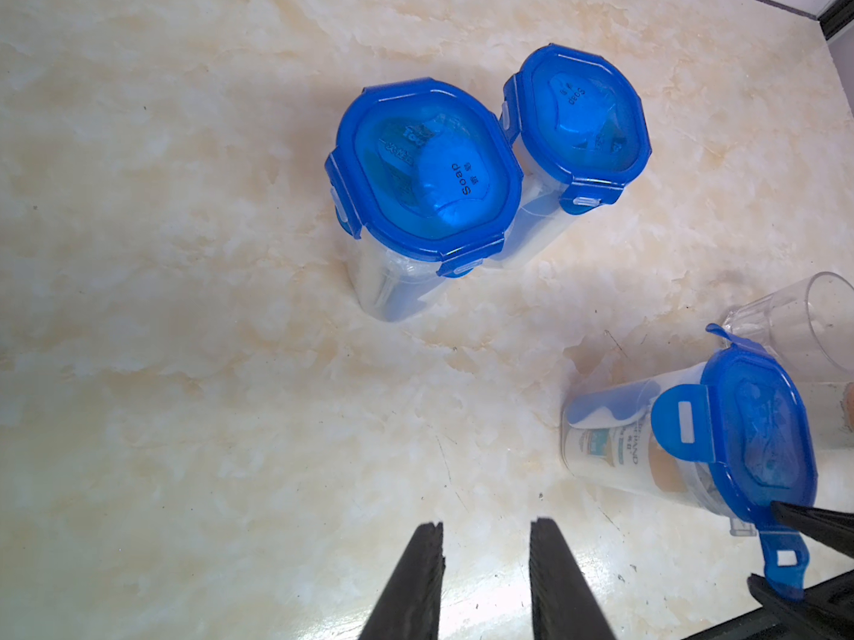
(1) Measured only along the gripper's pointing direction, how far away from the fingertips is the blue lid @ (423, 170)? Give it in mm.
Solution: 124
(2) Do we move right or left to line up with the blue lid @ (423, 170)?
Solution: left
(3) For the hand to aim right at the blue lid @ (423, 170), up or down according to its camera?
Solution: up
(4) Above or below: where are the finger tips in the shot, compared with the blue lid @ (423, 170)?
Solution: below
